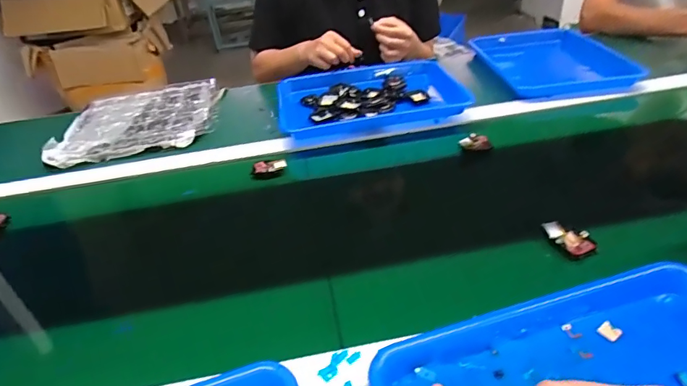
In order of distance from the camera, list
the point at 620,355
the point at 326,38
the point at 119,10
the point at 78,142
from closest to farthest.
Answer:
the point at 620,355 < the point at 78,142 < the point at 326,38 < the point at 119,10

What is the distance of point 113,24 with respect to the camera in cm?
167.6

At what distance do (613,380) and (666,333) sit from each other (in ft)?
0.36

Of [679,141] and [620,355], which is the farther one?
[679,141]

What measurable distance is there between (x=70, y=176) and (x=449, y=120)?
0.63 metres

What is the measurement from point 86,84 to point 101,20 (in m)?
0.26

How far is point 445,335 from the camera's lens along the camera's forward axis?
40.2 centimetres

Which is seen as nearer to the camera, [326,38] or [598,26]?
[326,38]

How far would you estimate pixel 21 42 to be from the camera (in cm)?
165.9

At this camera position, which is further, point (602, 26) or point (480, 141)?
point (602, 26)

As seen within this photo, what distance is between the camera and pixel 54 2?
5.263 ft

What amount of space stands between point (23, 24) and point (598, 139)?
1977 mm

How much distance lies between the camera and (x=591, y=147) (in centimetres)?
115.8

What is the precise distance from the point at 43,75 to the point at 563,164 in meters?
1.85

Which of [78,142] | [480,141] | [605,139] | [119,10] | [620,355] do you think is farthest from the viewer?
[119,10]

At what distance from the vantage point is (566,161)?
3.884ft

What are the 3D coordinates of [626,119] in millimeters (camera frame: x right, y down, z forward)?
(818, -213, 1263)

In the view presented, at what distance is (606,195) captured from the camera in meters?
1.17

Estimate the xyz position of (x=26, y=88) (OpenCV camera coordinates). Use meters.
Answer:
(-1.210, -0.400, 1.672)

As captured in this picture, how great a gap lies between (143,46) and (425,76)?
4.526 ft

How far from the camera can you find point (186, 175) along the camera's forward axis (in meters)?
0.68

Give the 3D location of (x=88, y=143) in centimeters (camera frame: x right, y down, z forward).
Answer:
(-44.3, -8.5, 76.0)

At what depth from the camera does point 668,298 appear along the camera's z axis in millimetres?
422
